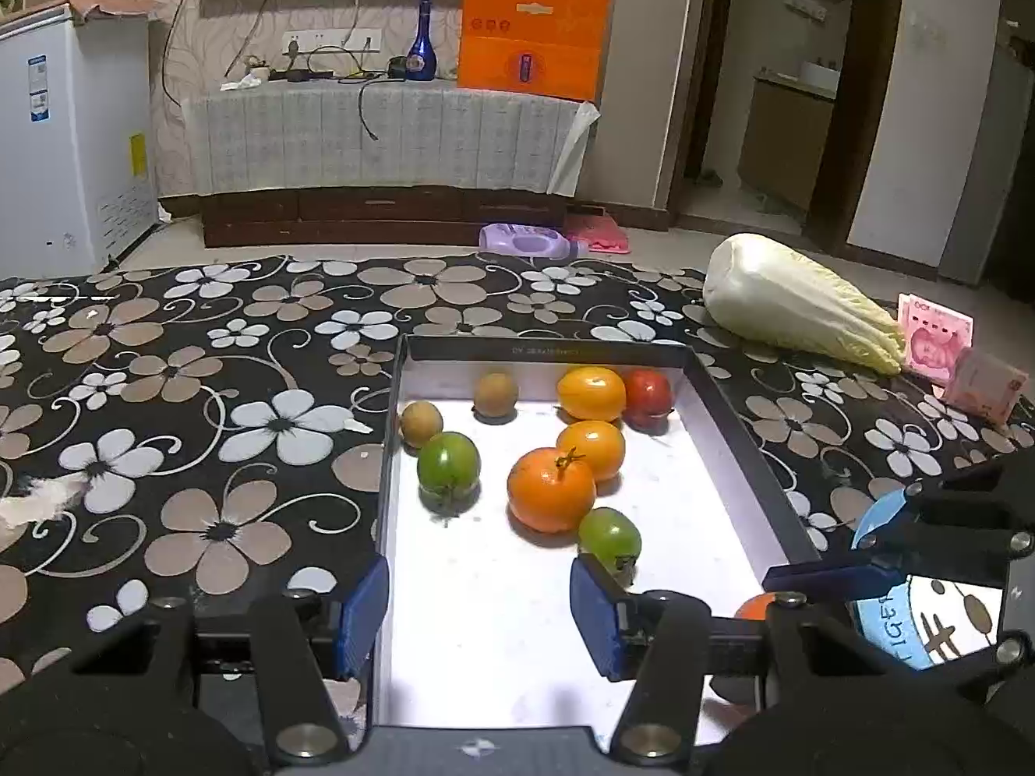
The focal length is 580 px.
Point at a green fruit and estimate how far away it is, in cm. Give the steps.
Pixel: (449, 463)
Endpoints: (448, 432), (448, 504)
Apparent size = 504 - 432 = 72 px
Actual size ≈ 3.4 cm
Depth = focal length * actual size / apparent size = 580 * 3.4 / 72 = 27.4 cm
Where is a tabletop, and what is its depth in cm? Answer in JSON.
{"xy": [116, 426], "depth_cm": 29.9}
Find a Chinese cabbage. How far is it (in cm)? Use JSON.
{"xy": [794, 305], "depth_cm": 40.7}
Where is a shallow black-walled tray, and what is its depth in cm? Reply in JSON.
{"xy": [747, 442], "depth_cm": 27.0}
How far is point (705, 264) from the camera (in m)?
1.957
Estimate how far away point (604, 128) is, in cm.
192.3
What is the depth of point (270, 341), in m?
0.385
